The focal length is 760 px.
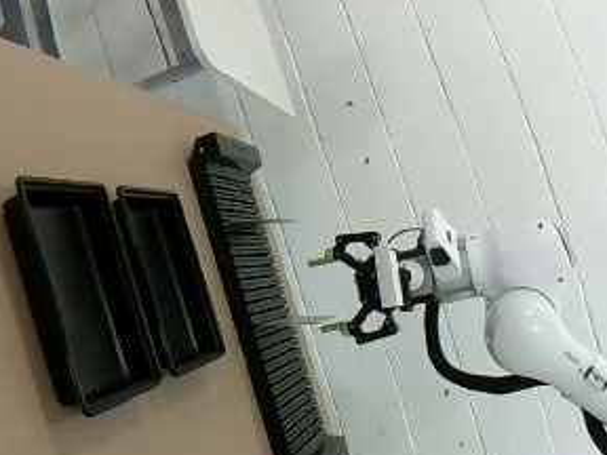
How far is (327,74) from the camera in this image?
2.18m

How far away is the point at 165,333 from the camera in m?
0.73

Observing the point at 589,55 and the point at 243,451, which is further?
the point at 589,55

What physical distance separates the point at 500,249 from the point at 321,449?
36.4 cm

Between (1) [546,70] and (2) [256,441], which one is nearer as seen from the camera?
(2) [256,441]

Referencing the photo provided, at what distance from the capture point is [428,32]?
2.11 meters

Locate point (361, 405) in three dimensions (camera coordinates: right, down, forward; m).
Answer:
(0.169, 0.505, 2.131)

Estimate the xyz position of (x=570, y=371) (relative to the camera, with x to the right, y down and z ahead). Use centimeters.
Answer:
(33.1, 17.2, 89.1)

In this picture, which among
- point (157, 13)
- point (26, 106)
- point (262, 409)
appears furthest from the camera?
point (157, 13)

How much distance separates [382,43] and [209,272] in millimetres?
1393

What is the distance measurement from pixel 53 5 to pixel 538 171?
1.71 m

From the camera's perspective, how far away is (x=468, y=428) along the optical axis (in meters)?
2.04

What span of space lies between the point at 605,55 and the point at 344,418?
1269mm

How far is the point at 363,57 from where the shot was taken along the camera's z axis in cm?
215.3

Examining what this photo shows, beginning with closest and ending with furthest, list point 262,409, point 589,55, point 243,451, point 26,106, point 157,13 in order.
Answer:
1. point 26,106
2. point 243,451
3. point 262,409
4. point 589,55
5. point 157,13

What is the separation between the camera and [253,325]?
0.95 metres

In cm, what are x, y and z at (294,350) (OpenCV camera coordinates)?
(-1.3, 17.4, 107.0)

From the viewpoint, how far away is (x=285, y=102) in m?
1.61

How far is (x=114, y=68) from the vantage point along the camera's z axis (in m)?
2.42

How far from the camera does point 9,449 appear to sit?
47.5cm

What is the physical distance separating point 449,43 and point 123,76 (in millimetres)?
1046

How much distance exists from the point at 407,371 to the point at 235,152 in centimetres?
122.7

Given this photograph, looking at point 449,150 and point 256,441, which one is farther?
point 449,150
